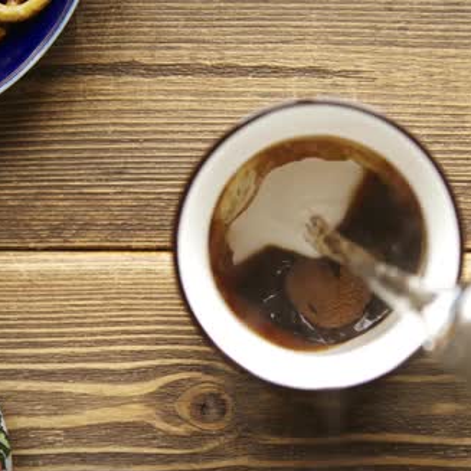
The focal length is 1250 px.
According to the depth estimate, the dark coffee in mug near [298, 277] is 16 inches from the camera.
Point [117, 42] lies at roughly 16 inches from the camera.
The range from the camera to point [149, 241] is 16 inches.
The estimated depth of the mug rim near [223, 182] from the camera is 15 inches.
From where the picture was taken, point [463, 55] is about 16 inches away.
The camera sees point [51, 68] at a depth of 16 inches.
